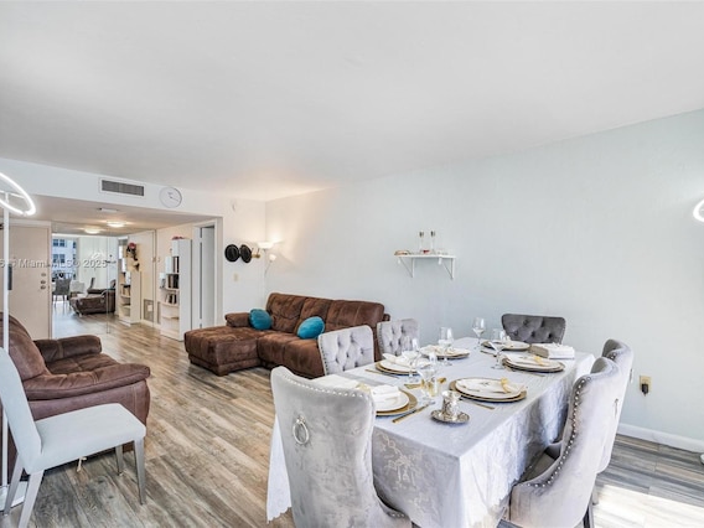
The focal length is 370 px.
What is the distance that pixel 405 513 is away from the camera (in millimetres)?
1322

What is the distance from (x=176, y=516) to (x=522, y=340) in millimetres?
2790

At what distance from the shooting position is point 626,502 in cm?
221

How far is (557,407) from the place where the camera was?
1.97 metres

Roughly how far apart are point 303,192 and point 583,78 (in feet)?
13.4

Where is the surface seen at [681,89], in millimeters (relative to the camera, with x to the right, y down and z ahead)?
(2191, -1161, 2507)

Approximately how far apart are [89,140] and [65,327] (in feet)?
21.3

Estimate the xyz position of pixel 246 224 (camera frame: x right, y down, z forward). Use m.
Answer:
(-1.81, -0.66, 6.24)

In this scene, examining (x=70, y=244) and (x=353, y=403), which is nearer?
(x=353, y=403)

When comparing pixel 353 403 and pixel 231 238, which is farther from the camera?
pixel 231 238

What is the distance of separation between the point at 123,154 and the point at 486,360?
3.91 meters

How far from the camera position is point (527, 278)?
11.8ft

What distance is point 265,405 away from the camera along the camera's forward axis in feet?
12.0

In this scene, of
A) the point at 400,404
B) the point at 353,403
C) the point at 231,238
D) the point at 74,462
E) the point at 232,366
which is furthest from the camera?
the point at 231,238

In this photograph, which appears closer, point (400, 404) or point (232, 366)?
point (400, 404)

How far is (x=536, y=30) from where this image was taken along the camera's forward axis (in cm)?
185

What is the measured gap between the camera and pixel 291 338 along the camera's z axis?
4.68m

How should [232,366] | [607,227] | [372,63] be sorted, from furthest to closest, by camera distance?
[232,366]
[607,227]
[372,63]

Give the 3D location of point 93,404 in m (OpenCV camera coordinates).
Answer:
(-1.73, 0.94, 2.43)

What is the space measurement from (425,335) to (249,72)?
322cm

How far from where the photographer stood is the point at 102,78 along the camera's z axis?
2257 millimetres

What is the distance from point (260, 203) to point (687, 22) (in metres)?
5.64

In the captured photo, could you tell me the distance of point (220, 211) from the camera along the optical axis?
585 cm
